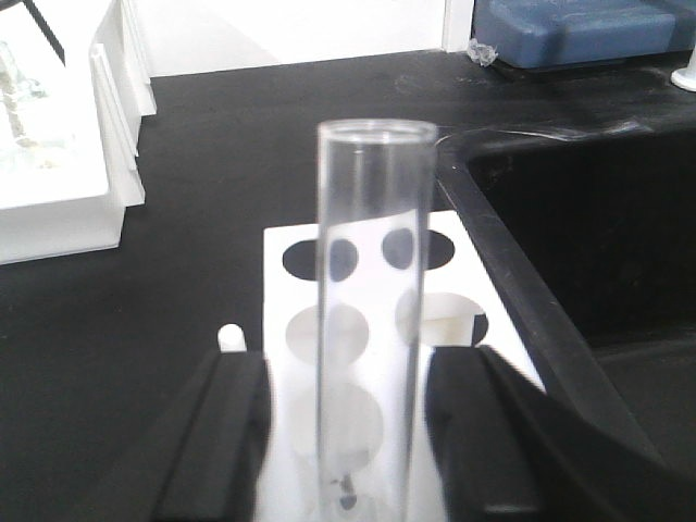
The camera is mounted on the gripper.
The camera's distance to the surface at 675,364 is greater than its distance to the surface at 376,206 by 466 mm.
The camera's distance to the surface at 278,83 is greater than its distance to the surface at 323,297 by 417 mm.
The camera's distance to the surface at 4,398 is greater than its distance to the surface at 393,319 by 151 mm.
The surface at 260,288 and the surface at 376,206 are 218 mm apart.
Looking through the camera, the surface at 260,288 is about 302 mm away.
